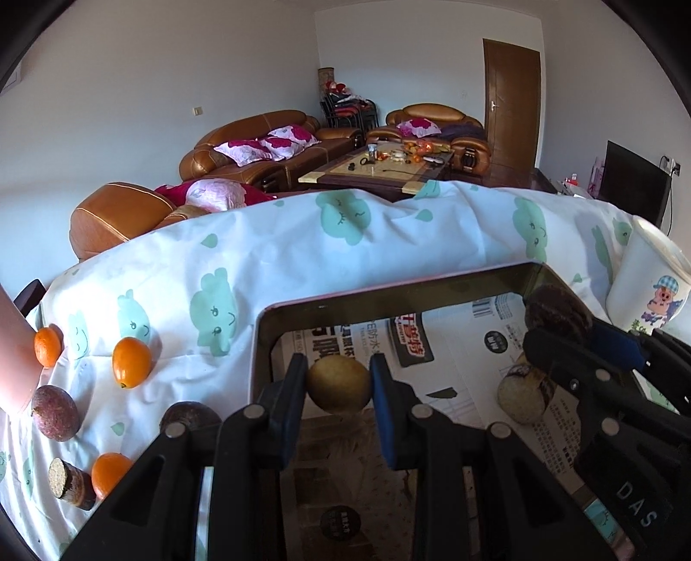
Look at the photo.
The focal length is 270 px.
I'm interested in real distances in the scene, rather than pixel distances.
Q1. dist the point at 484,451 to the point at 379,129?
A1. 3.646 meters

Q2. Out of the point at 379,129 and the point at 526,337, which is closer in?
A2. the point at 526,337

Q3. What's the distance to the point at 186,326 from the camera position?
A3. 0.187 meters

Q4. Find the distance between the point at 342,163 and the camera.
A4. 1.639 meters

Q5. Which one is farther, camera-wise: the point at 484,451 or the point at 188,315?
A5. the point at 188,315

